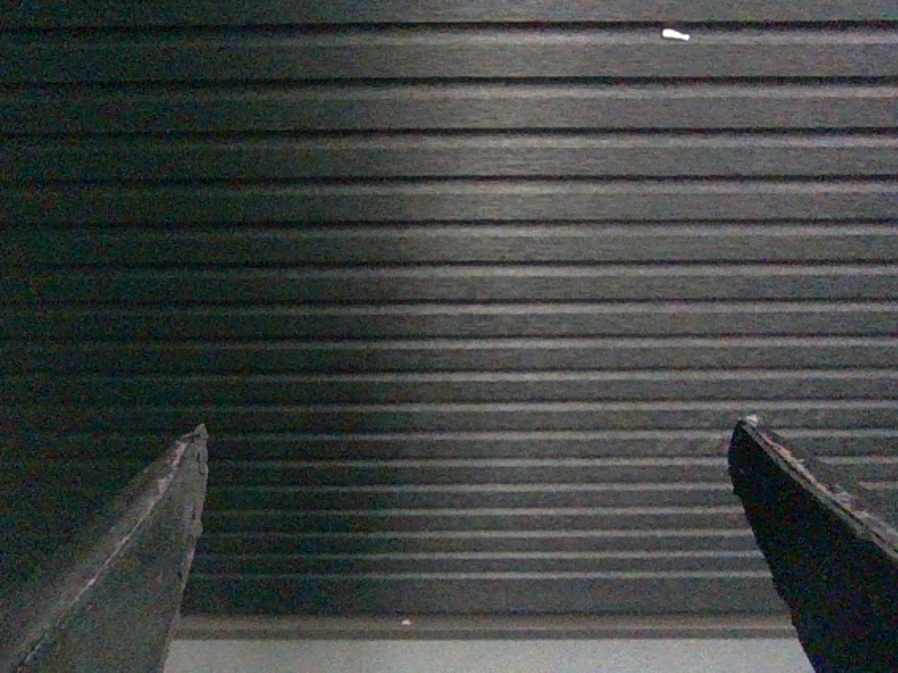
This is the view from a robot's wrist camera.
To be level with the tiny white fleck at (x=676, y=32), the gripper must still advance 8.4 inches.
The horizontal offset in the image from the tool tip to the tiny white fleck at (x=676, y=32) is 4.0 inches to the right.
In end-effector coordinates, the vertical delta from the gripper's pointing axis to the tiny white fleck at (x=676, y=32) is 1.4 inches up.
